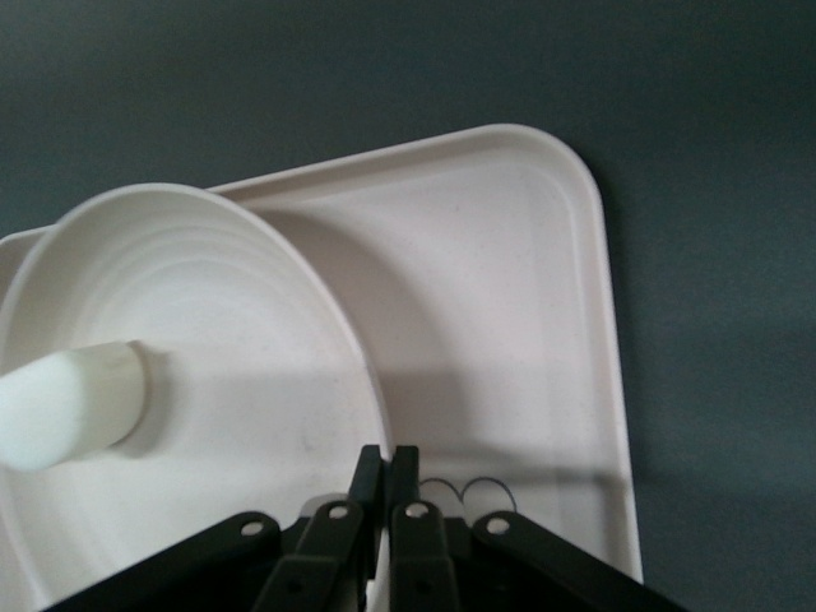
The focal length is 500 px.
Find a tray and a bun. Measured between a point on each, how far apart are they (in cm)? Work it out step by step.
Tray: at (510, 281), depth: about 17.0 cm
Bun: at (70, 408), depth: about 18.0 cm
Gap in the image plane: about 16.6 cm
Depth gap = 18.0 - 17.0 = 1.0 cm
Total distance = sqrt(gap in the image plane^2 + depth gap^2) = sqrt(16.6^2 + 1.0^2) = 16.6 cm
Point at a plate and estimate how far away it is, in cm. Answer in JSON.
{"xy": [231, 319], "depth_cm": 19.8}
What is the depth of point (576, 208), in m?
0.161
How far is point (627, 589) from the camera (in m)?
0.089
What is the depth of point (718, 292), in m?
0.153
